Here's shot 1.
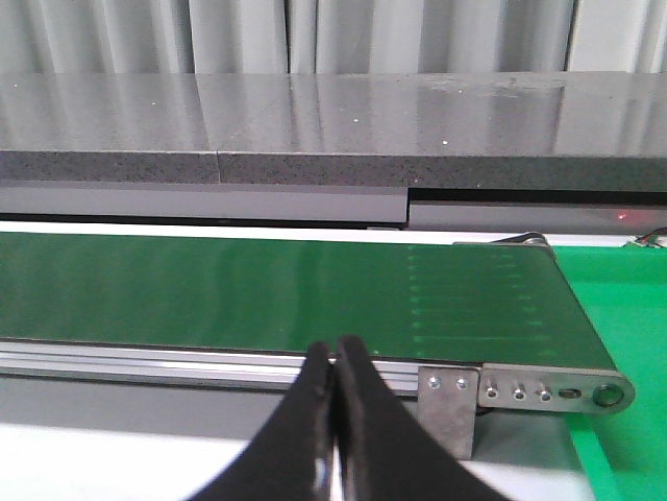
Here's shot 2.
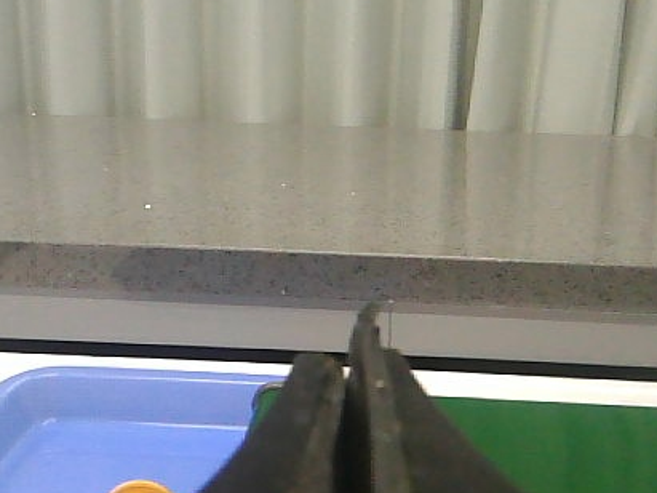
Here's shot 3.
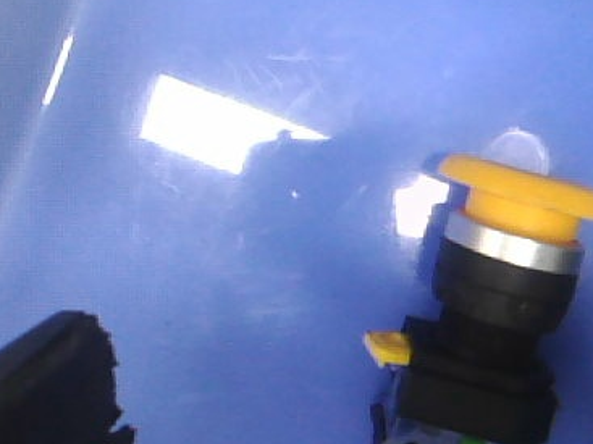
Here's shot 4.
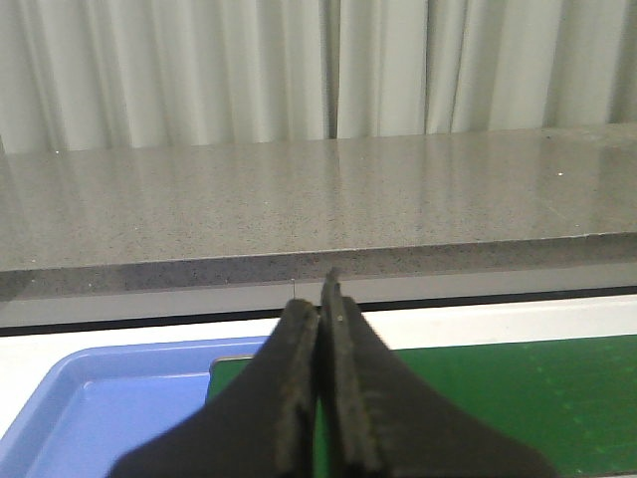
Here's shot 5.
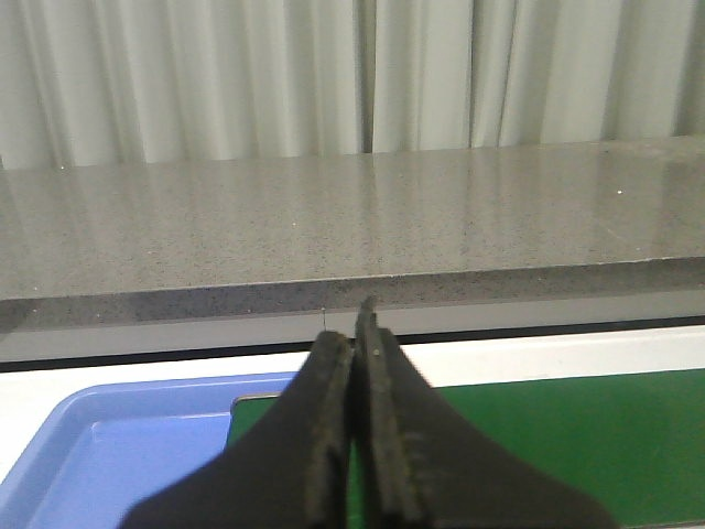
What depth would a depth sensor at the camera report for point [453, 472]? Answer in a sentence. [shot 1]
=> In camera coordinates, point [453, 472] has a depth of 6.6 centimeters.
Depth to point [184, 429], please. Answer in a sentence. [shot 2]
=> Measured from the camera, point [184, 429] is 53.3 centimeters away.
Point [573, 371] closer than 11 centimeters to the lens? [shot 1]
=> no
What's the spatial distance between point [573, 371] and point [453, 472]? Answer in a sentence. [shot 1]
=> Measured in 3D, the distance from point [573, 371] to point [453, 472] is 24.7 centimeters.
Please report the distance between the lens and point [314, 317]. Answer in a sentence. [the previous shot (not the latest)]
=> Point [314, 317] sits 11.3 centimeters from the camera.
